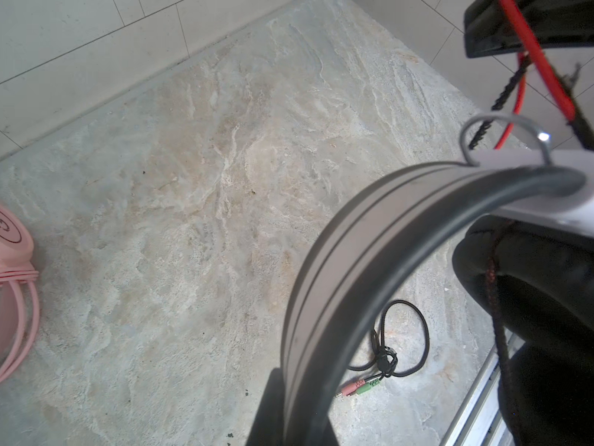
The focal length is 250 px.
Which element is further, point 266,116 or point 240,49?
point 240,49

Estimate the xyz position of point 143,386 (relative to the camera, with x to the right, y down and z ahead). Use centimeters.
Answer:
(-19.5, 19.4, 29.9)

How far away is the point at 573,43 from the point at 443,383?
0.39 meters

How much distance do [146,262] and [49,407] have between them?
0.615 feet

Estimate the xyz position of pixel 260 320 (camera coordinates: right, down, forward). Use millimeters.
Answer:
(-54, 132, 350)

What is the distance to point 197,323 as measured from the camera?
335 mm

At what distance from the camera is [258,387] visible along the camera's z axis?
0.32 meters

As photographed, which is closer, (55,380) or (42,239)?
(55,380)

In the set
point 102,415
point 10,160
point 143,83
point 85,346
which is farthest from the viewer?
point 143,83

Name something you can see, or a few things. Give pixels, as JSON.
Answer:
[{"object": "grey-and-white band", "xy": [329, 270]}]

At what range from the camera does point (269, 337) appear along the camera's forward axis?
34.5 cm

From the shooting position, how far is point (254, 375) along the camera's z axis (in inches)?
12.79

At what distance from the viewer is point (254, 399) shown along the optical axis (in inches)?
12.37

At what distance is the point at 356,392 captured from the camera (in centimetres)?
33.8

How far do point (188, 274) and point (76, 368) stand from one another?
6.56 inches

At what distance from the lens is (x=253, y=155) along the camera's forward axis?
445 millimetres

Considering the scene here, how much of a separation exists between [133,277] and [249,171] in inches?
9.11

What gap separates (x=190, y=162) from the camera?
1.379 ft
